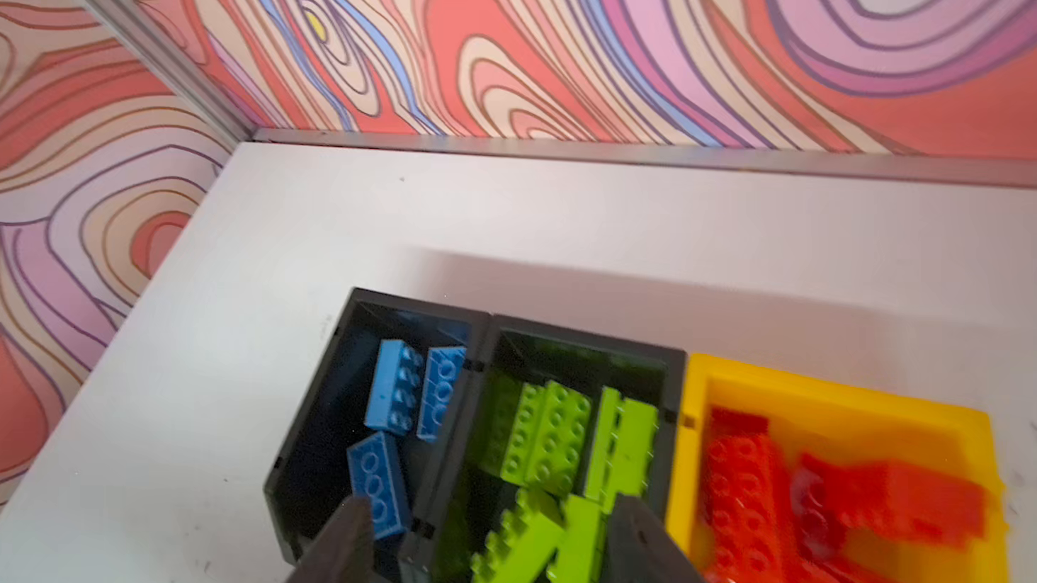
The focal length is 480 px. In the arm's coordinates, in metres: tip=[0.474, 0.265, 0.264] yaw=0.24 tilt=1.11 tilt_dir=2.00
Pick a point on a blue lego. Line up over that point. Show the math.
Blue lego: pixel (443, 358)
Spot straight below the gripper: (628, 578)
Error right in the picture: about -0.115 m
Error up in the picture: about 0.138 m
Picture right, in the arm's axes = (cos(yaw), sin(yaw)) = (cos(0.24), sin(0.24)) = (0.971, 0.238)
Picture up, in the arm's axes = (-sin(yaw), cos(yaw)) = (-0.238, 0.971)
Move = error right * picture right + error up * picture up = -0.115 * (0.971, 0.238) + 0.138 * (-0.238, 0.971) = (-0.145, 0.107) m
Target = tip + move = (0.474, 0.265) + (-0.145, 0.107) = (0.329, 0.372) m
Distance to move = sqrt((-0.145)^2 + 0.107^2) = 0.180 m
Lined up before moving (within 0.02 m)? 0.180 >= 0.02, so no
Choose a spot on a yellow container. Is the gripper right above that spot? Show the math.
Yellow container: pixel (839, 423)
Spot straight below the gripper: (628, 578)
Error right in the picture: about 0.117 m
Error up in the picture: about 0.054 m
Picture right, in the arm's axes = (cos(yaw), sin(yaw)) = (cos(0.24), sin(0.24)) = (0.971, 0.238)
Picture up, in the arm's axes = (-sin(yaw), cos(yaw)) = (-0.238, 0.971)
Move = error right * picture right + error up * picture up = 0.117 * (0.971, 0.238) + 0.054 * (-0.238, 0.971) = (0.101, 0.080) m
Target = tip + move = (0.474, 0.265) + (0.101, 0.080) = (0.575, 0.345) m
Distance to move = sqrt(0.101^2 + 0.080^2) = 0.129 m
Lined up (within 0.02 m)? 0.129 >= 0.02, so no
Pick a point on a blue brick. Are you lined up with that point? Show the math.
Blue brick: pixel (372, 458)
Spot straight below the gripper: (628, 578)
Error right in the picture: about -0.171 m
Error up in the picture: about 0.074 m
Picture right, in the arm's axes = (cos(yaw), sin(yaw)) = (cos(0.24), sin(0.24)) = (0.971, 0.238)
Picture up, in the arm's axes = (-sin(yaw), cos(yaw)) = (-0.238, 0.971)
Move = error right * picture right + error up * picture up = -0.171 * (0.971, 0.238) + 0.074 * (-0.238, 0.971) = (-0.184, 0.031) m
Target = tip + move = (0.474, 0.265) + (-0.184, 0.031) = (0.290, 0.296) m
Distance to move = sqrt((-0.184)^2 + 0.031^2) = 0.187 m
Lined up (within 0.02 m)? 0.187 >= 0.02, so no
